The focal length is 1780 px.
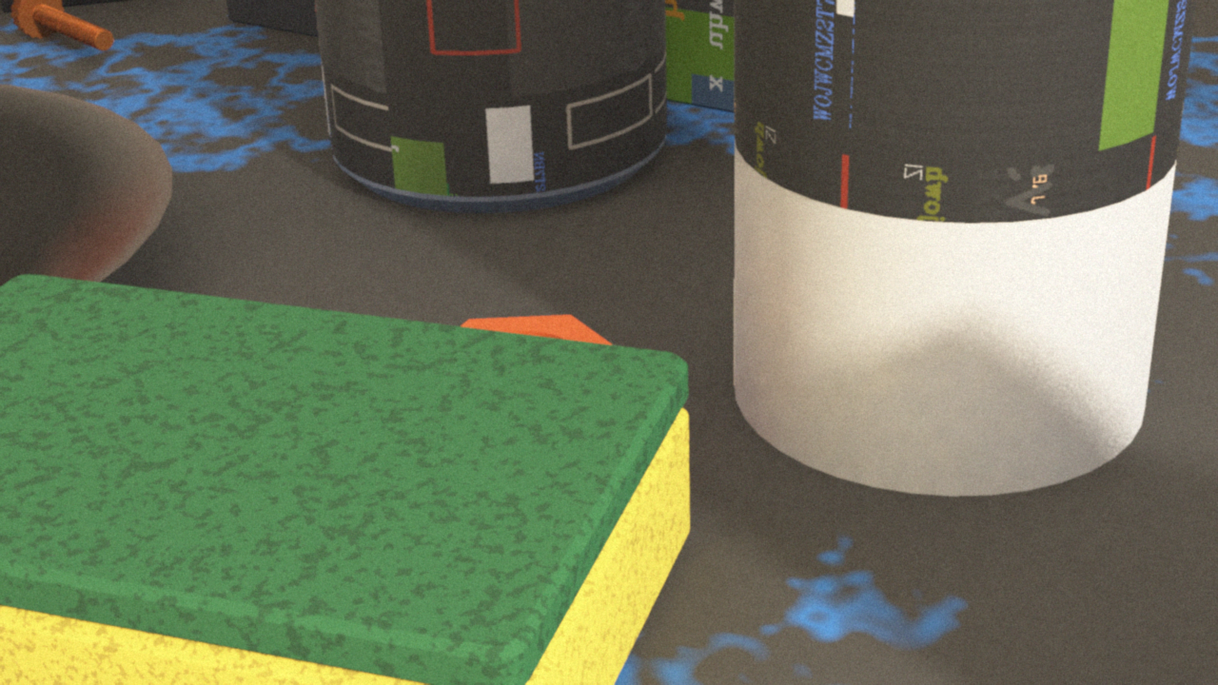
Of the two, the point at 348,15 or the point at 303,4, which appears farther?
the point at 303,4

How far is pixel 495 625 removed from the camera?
0.566 feet

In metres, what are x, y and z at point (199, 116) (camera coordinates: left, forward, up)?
(0.087, 0.379, 0.048)

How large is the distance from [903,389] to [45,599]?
0.11m

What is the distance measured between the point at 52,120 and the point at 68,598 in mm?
176

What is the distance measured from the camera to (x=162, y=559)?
0.18 metres

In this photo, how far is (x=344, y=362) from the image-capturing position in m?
0.22

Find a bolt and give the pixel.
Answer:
[54, 20]

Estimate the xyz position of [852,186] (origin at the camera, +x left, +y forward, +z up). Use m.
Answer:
(-0.031, 0.224, 0.020)

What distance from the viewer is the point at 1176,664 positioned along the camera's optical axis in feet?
0.68

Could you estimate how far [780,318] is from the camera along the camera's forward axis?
0.24 meters

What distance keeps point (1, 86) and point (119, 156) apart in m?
0.05

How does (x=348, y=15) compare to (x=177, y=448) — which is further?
(x=348, y=15)

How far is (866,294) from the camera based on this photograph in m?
0.23

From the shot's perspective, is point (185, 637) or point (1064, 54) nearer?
point (185, 637)

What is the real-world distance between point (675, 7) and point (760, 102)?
0.14 meters

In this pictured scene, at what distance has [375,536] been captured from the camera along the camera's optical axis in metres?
0.19

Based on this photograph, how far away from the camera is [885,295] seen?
0.749ft
